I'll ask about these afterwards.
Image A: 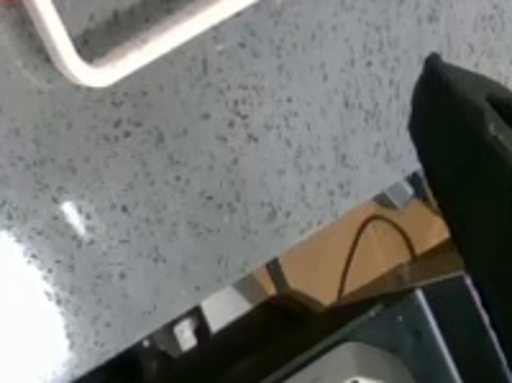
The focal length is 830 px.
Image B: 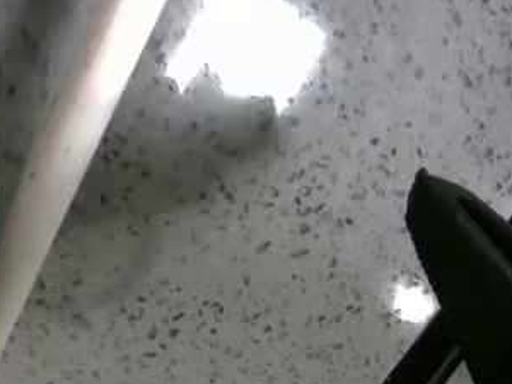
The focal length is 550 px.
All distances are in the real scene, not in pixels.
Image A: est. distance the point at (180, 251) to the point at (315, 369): 0.143 meters.
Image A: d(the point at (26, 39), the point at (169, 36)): 0.061 meters.
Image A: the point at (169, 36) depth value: 0.333 meters.
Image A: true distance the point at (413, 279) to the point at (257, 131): 0.180 meters.
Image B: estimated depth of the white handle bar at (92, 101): 0.118 meters.
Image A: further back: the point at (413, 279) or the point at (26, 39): The point at (413, 279).
